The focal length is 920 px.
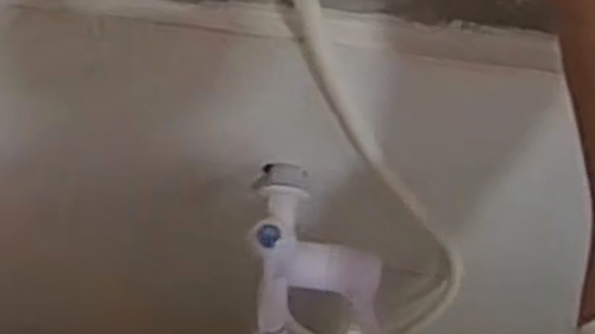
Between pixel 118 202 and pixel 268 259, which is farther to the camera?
pixel 118 202

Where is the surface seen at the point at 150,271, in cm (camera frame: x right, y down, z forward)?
(-24.5, 17.4, 151.9)

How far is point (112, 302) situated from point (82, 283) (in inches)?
2.35

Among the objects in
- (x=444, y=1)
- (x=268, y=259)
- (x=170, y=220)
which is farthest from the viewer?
(x=170, y=220)

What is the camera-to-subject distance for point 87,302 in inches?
60.46

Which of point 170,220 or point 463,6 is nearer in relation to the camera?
point 463,6

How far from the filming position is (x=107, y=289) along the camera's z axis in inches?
60.25

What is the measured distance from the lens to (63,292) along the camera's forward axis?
153.3 cm

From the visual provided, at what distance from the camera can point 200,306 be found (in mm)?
1502

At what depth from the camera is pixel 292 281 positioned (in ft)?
2.36

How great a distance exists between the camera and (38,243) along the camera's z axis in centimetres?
152.9

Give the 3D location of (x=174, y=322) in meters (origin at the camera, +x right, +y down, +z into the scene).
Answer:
(-0.204, 0.259, 1.515)

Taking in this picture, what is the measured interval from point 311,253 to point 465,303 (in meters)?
0.27

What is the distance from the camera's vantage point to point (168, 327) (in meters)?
1.52

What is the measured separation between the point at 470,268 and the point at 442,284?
5.2cm

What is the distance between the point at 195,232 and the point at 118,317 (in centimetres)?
20.2

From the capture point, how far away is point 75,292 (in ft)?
5.03

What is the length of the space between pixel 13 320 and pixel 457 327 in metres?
0.88

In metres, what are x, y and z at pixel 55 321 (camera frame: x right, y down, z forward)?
(-0.410, 0.262, 1.537)

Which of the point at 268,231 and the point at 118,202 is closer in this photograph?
the point at 268,231

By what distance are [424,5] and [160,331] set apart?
1094 millimetres

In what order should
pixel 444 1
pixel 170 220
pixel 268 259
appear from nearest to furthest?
pixel 444 1 → pixel 268 259 → pixel 170 220

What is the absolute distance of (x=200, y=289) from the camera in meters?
1.50
